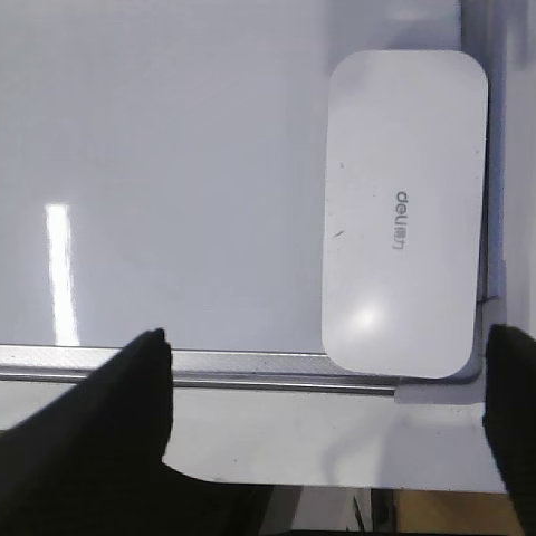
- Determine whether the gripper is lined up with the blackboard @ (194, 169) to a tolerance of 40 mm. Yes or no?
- no
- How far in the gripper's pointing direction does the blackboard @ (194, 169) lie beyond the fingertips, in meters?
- 0.16 m
